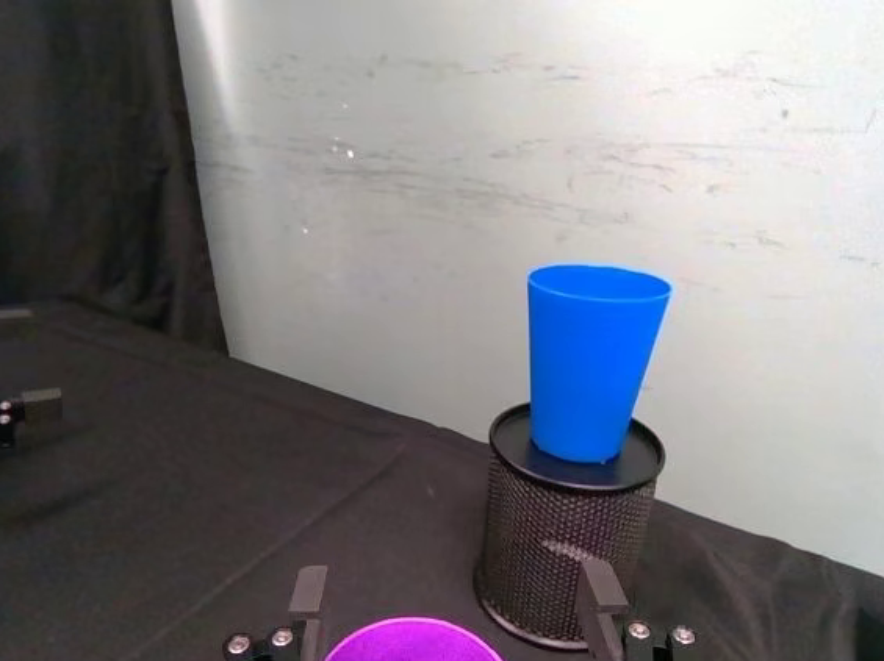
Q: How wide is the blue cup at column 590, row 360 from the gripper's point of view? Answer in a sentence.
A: The width of the blue cup at column 590, row 360 is 5.2 cm.
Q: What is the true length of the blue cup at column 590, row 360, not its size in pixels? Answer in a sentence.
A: At its longest, the blue cup at column 590, row 360 measures roughly 9.8 cm.
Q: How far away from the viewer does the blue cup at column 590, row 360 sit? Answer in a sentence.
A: Relative to the camera, the blue cup at column 590, row 360 sits at a depth of 26.2 cm.
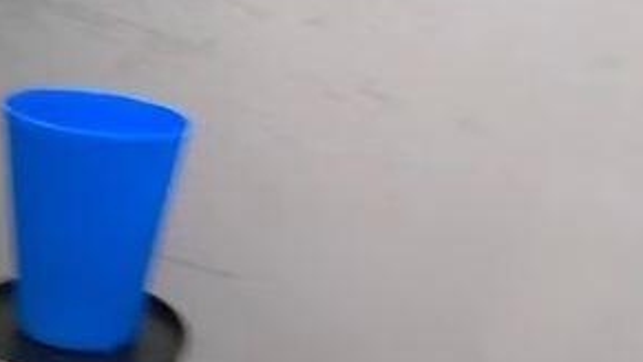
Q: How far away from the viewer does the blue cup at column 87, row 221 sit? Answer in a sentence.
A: Relative to the camera, the blue cup at column 87, row 221 sits at a depth of 28.2 cm.
